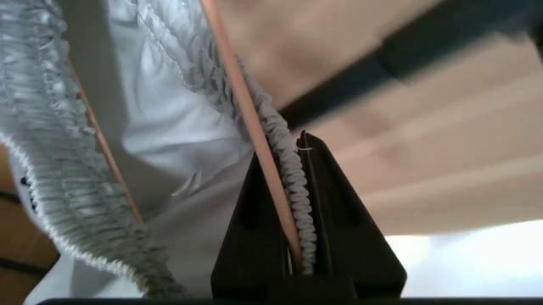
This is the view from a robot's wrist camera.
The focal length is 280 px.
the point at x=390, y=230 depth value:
0.82 m
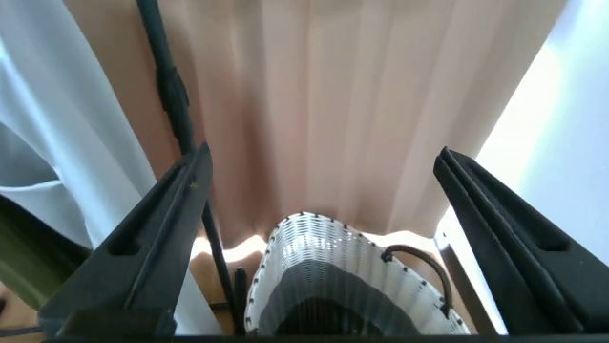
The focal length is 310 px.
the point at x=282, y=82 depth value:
0.64 m
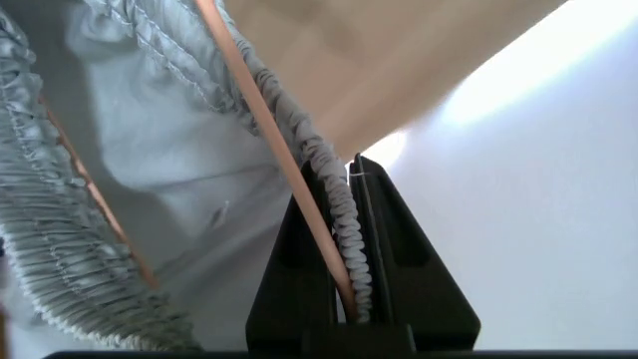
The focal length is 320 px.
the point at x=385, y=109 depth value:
0.88 m
